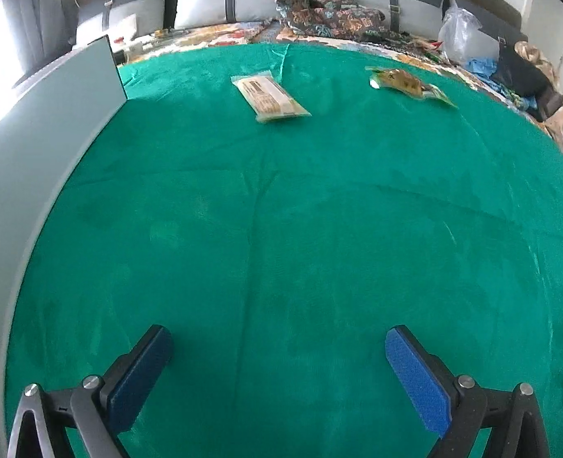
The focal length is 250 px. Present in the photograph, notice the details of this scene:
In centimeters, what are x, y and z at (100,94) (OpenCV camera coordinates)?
(-18.7, -14.7, 18.6)

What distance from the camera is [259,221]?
13.7cm

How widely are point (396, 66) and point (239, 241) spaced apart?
1.246ft

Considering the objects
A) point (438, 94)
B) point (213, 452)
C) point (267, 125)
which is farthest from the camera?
point (438, 94)

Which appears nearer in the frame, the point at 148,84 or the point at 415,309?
the point at 415,309

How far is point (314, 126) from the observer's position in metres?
0.19

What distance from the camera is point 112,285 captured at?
0.11 meters

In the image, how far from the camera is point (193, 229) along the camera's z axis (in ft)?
0.44

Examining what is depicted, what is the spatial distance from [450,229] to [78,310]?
0.23 metres

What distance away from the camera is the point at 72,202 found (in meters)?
0.15

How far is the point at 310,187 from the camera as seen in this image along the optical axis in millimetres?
153

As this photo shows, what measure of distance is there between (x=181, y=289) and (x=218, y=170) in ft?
0.27

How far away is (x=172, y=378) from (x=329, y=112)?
0.22m

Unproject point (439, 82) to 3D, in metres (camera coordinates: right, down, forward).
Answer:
(0.256, -0.247, 0.301)

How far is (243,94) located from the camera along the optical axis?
20.8 centimetres

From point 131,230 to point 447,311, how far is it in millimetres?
187

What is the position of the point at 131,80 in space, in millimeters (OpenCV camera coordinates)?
(-220, -229, 281)

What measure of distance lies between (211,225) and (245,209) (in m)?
0.02

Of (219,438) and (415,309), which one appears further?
(415,309)

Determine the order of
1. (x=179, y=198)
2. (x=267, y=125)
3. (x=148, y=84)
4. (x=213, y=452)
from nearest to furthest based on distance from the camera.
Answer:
(x=213, y=452), (x=179, y=198), (x=267, y=125), (x=148, y=84)

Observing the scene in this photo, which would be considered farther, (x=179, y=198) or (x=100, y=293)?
(x=179, y=198)

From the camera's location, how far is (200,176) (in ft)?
0.52

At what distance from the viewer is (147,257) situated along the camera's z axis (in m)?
0.12
